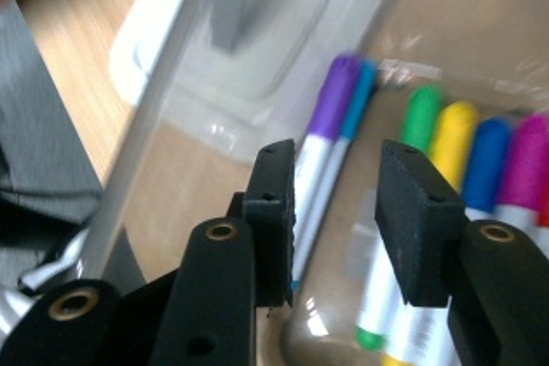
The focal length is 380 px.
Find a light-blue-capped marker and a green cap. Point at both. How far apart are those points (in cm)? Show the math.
Light-blue-capped marker: pixel (368, 68), depth ≈ 21.3 cm
Green cap: pixel (424, 101), depth ≈ 19.6 cm
Difference across the image ≈ 3.3 cm
Depth difference = 21.3 - 19.6 = 1.7 cm
Distance = sqrt(difference across the image^2 + depth difference^2) = sqrt(3.3^2 + 1.7^2) = 3.7 cm
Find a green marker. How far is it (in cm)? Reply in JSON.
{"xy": [382, 298], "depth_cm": 18.2}
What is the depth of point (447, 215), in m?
0.075
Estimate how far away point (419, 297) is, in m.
0.080
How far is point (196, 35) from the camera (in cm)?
26.5
